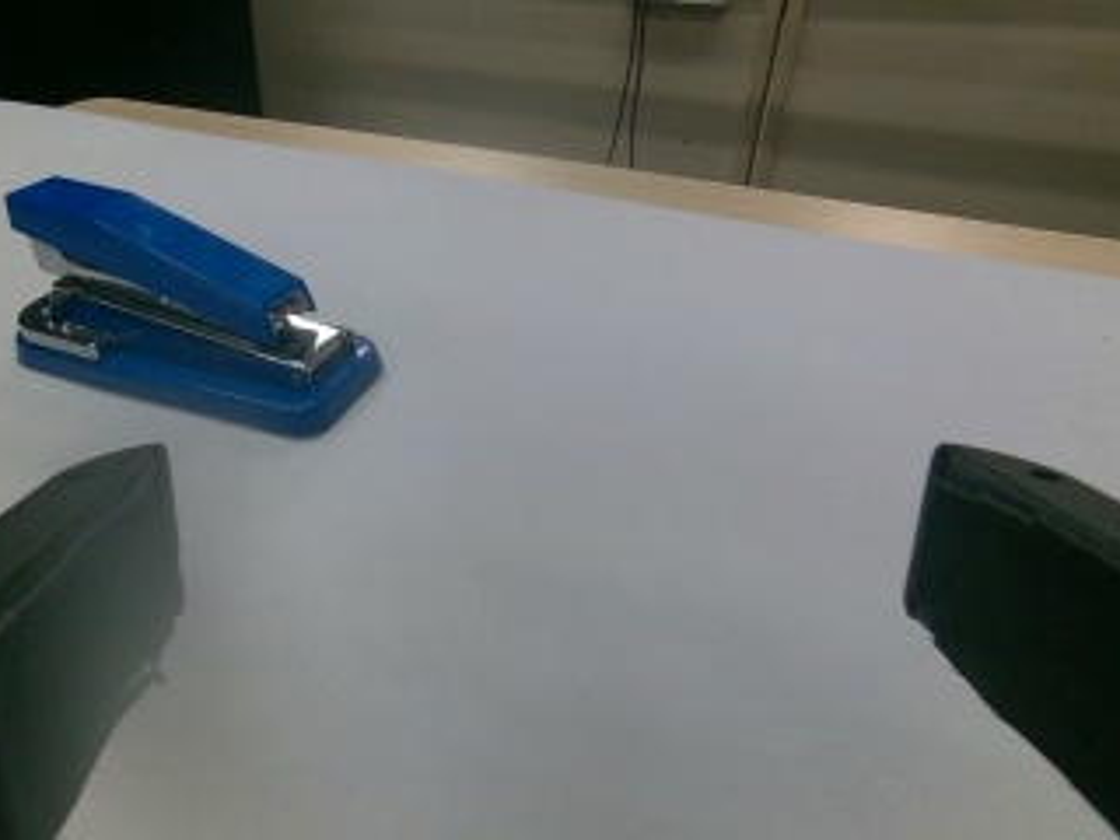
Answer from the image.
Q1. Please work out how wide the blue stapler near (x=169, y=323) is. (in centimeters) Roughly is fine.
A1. 6 cm

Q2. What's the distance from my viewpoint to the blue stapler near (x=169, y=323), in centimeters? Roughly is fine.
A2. 25 cm

